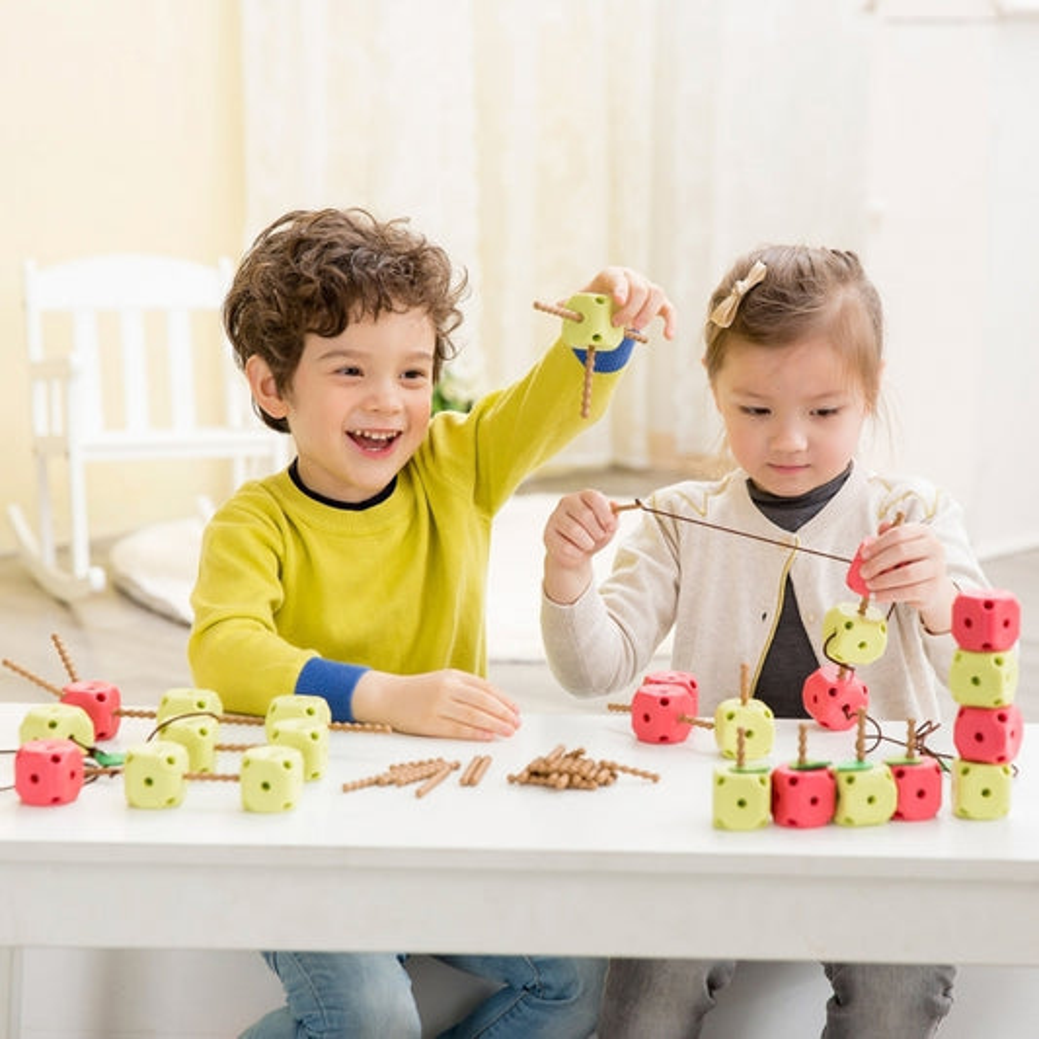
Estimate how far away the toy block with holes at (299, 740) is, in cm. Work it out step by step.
Edges: (306, 717), (306, 782)
True size: about 3.8 cm
Apparent size = 782 - 717 = 65 px
Focal length: about 2670 px
Depth = focal length * true size / apparent size = 2670 * 3.8 / 65 = 156.1 cm
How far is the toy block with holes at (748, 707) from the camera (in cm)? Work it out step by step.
Edges: (744, 663), (750, 764)
True size: about 6.1 cm
Apparent size = sqrt((750 - 744)^2 + (764 - 663)^2) = 101 px
Depth = focal length * true size / apparent size = 2670 * 6.1 / 101 = 161.3 cm
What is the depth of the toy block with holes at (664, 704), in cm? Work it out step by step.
Edges: (666, 672), (666, 745)
True size: about 4.5 cm
Apparent size = 745 - 672 = 73 px
Depth = focal length * true size / apparent size = 2670 * 4.5 / 73 = 164.6 cm
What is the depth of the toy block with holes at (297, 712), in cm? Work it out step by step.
Edges: (264, 721), (330, 709)
True size: about 4.0 cm
Apparent size = sqrt((330 - 264)^2 + (721 - 709)^2) = 67 px
Depth = focal length * true size / apparent size = 2670 * 4.0 / 67 = 159.4 cm
